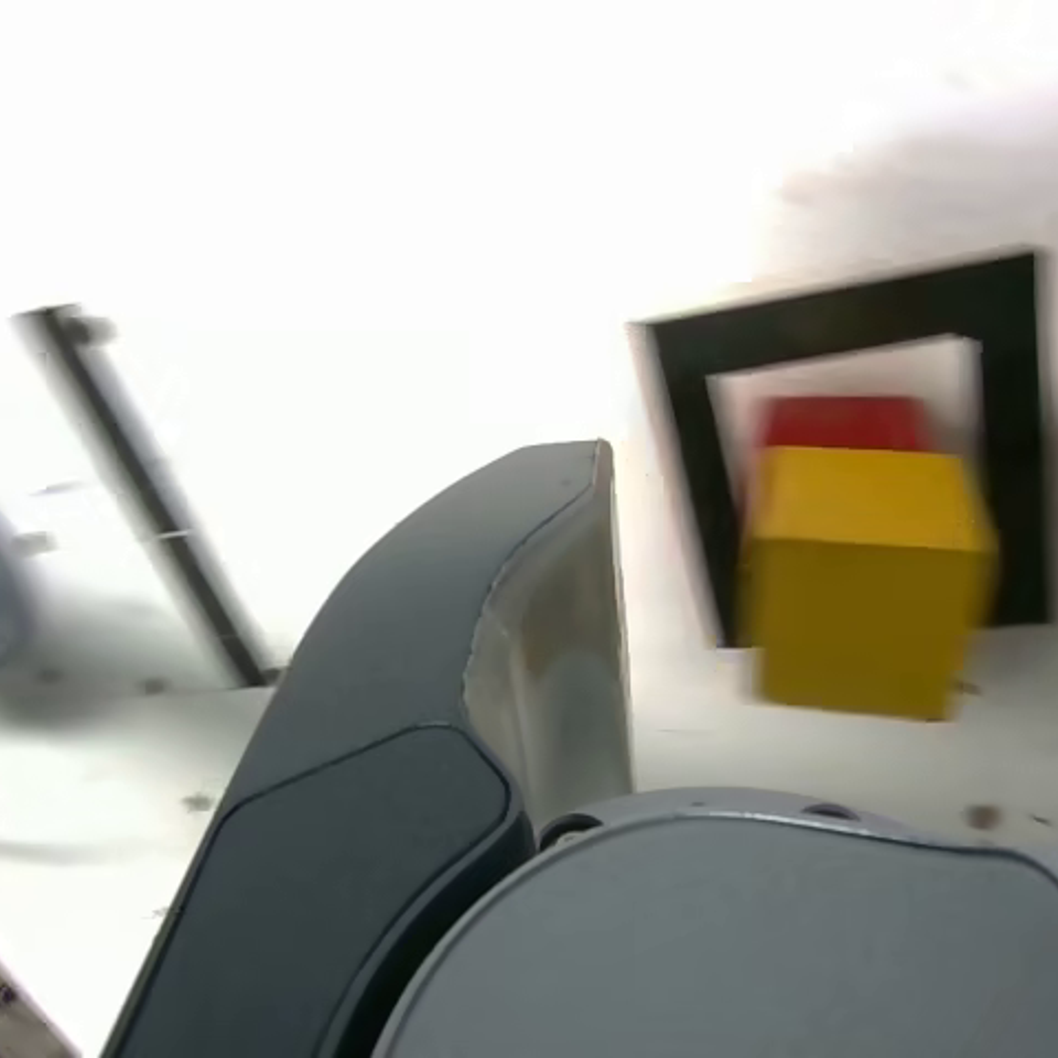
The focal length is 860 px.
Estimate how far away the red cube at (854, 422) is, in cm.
21.0
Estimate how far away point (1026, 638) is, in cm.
24.6
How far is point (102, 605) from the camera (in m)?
0.324
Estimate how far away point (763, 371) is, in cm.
22.3
